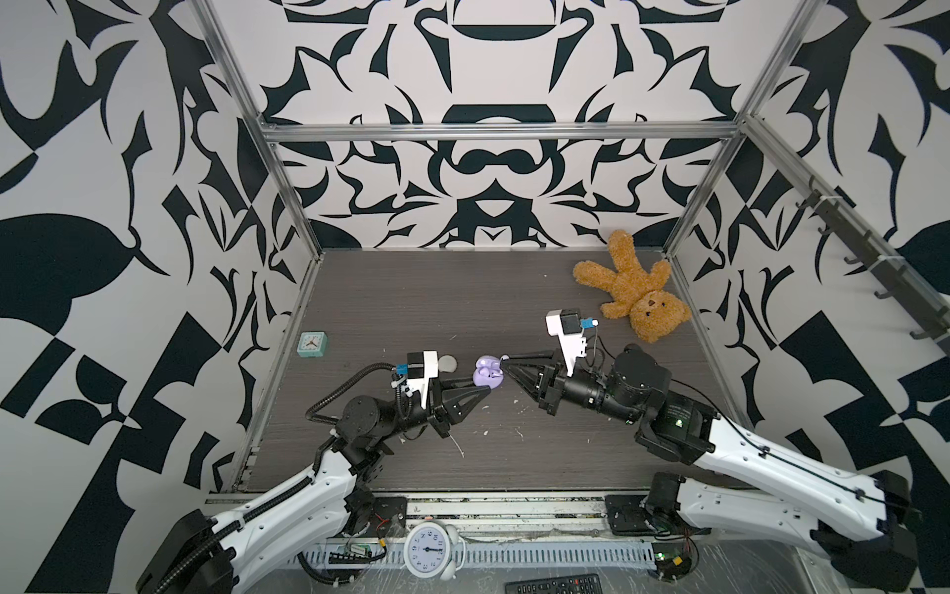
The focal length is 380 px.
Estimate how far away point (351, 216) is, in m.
1.182
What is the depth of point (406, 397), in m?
0.593
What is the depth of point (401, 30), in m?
0.797
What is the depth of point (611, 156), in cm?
103.5
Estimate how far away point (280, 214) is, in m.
1.086
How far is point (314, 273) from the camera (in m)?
1.222
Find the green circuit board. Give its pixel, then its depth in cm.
(673, 560), 71.6 cm
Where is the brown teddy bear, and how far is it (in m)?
(655, 314), 0.981 m
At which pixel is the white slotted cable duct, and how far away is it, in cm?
(477, 554), 72.0 cm
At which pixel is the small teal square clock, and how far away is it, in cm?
(313, 343), 99.0 cm
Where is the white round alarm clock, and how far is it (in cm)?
(431, 549), 69.7 cm
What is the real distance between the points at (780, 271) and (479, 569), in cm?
88.9
